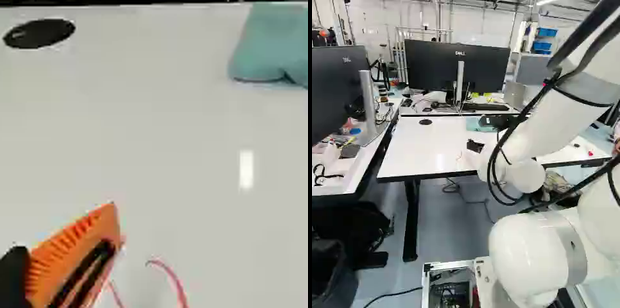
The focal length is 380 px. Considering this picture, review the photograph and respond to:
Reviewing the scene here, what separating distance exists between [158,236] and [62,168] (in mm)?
109

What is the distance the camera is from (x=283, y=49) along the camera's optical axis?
40.8cm

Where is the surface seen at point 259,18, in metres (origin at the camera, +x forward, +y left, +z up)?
(0.486, -0.139, 0.185)

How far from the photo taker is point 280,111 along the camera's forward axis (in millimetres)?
359

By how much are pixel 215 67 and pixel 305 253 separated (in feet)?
0.850

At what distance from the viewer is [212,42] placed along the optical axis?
482 millimetres

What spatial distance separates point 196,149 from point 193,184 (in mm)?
41

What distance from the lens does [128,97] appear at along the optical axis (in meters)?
0.408

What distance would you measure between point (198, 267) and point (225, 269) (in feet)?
0.058

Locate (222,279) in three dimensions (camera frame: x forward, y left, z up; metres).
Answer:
(0.244, -0.043, -0.080)

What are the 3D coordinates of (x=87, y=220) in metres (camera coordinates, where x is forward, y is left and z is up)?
(0.173, 0.026, -0.027)

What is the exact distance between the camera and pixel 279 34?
440 millimetres

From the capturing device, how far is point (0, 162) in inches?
14.12

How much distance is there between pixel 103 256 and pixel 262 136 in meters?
0.201

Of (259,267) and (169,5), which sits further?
(169,5)

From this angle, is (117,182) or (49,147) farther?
(49,147)

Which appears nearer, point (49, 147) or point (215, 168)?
point (215, 168)

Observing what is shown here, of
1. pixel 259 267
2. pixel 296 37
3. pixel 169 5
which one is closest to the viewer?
pixel 259 267

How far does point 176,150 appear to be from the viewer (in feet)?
1.108

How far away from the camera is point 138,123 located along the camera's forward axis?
0.372 metres

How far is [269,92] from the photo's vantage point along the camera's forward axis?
0.386 metres

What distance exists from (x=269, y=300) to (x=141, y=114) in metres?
0.218

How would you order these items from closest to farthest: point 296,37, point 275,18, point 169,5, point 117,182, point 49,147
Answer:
point 117,182 < point 49,147 < point 296,37 < point 275,18 < point 169,5
